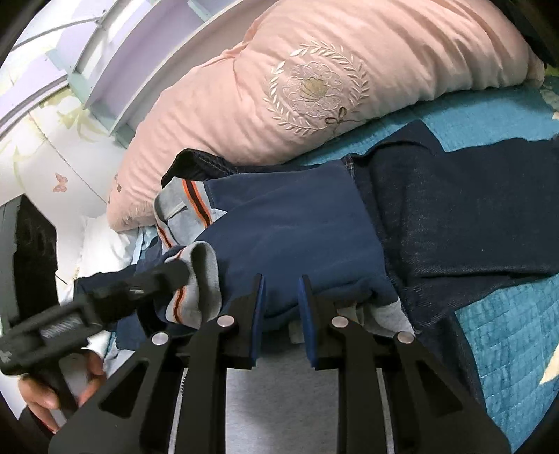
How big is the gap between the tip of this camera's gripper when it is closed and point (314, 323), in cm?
5.1

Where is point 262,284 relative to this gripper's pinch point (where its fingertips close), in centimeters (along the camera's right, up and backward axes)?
(-1.0, 0.7, 1.9)

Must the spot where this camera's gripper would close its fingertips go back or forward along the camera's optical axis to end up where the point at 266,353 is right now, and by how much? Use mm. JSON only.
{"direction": "forward", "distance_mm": 22}

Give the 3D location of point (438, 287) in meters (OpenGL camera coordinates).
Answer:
(0.101, -0.038, -0.106)

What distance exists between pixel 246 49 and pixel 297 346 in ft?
1.232

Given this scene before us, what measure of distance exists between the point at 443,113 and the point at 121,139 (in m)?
1.284

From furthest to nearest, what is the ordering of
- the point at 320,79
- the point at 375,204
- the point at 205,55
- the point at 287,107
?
the point at 205,55 > the point at 287,107 > the point at 320,79 > the point at 375,204

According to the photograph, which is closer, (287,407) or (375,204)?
(287,407)

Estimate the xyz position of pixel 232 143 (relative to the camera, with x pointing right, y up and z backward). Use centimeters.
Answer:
(-6.6, 11.9, -28.0)

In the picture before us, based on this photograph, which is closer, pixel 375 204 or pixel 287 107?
pixel 375 204

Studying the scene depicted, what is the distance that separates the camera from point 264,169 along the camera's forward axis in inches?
11.69

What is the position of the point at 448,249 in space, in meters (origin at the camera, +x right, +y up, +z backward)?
(0.112, -0.015, -0.110)

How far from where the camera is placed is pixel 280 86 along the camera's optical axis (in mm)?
227

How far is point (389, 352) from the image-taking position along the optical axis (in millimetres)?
62

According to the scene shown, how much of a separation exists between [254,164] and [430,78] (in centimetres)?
28.5

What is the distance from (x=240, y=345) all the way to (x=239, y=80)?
1.011 ft

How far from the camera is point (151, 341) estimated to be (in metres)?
0.063

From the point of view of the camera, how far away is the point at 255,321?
0.083 m

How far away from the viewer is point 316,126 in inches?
9.79

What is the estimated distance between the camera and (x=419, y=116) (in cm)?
21.7

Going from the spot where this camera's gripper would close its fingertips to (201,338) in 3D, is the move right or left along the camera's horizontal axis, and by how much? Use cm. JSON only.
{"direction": "left", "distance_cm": 3.0}

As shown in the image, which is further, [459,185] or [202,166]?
[202,166]

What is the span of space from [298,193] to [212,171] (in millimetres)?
127

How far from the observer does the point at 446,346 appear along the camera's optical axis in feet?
0.286

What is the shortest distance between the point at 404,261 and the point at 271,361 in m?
0.123

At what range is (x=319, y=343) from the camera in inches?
2.77

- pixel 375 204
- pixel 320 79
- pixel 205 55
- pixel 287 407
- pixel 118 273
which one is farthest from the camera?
pixel 205 55
